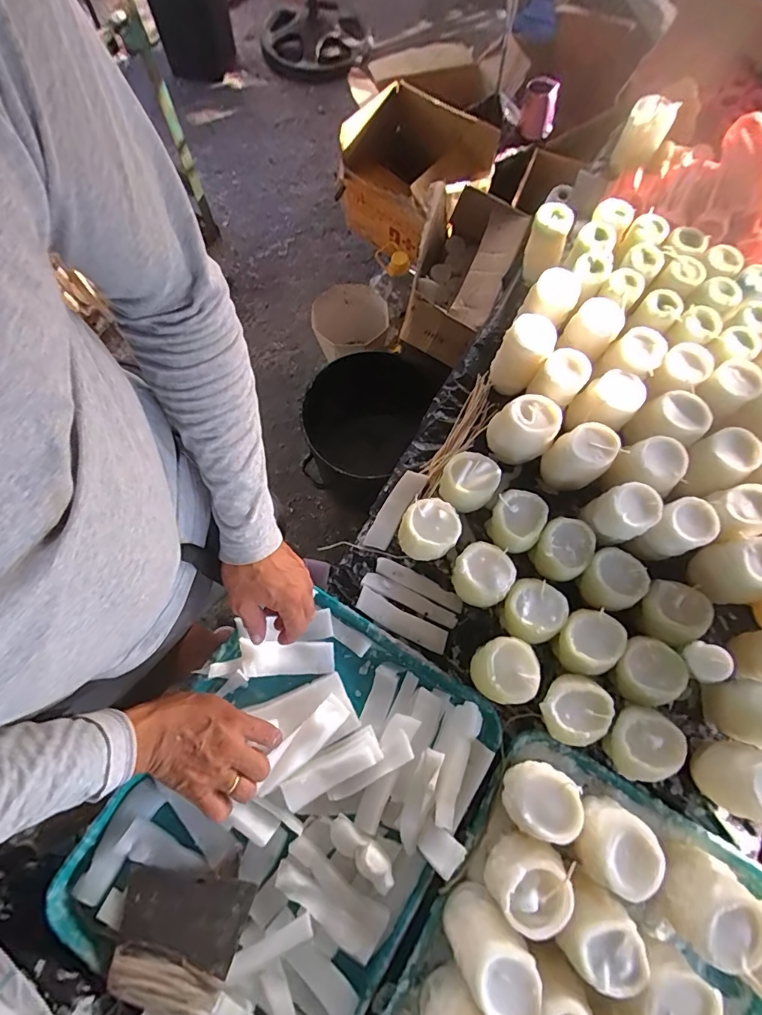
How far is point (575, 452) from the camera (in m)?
0.58
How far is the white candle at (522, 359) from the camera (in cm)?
63.2
